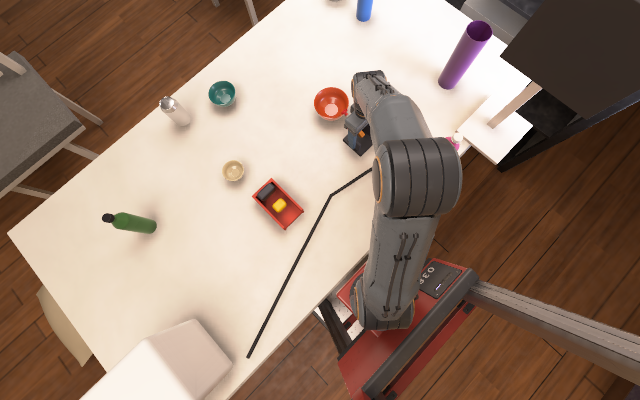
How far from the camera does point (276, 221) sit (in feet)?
3.067

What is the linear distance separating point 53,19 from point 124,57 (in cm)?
69.3

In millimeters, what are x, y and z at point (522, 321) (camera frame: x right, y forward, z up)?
(403, 571, -242)

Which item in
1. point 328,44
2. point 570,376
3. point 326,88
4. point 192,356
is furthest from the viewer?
point 570,376

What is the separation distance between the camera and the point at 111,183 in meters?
1.038

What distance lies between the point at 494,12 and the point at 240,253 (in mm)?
1617

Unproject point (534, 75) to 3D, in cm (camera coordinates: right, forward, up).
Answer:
(49.1, 65.7, 28.5)

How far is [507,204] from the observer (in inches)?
67.98

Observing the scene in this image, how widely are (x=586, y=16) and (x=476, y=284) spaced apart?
0.580 metres

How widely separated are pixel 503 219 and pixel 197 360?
173.3 cm

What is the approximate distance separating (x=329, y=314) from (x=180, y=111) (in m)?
0.970

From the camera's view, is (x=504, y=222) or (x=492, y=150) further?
(x=504, y=222)

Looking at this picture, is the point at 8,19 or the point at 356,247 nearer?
the point at 356,247

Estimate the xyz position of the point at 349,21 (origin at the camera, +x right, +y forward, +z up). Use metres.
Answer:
(0.118, 1.152, 0.717)

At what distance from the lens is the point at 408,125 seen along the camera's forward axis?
41.4 centimetres

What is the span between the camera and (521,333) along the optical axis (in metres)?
1.570

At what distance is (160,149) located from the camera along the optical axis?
1.060m

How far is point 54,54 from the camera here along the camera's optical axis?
6.842 feet

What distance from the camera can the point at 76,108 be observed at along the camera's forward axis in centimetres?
175.1

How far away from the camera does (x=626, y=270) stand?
1621mm

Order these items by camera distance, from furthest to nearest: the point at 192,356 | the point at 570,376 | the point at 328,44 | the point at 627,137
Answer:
the point at 627,137 > the point at 570,376 > the point at 328,44 > the point at 192,356

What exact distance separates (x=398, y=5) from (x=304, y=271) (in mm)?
1107
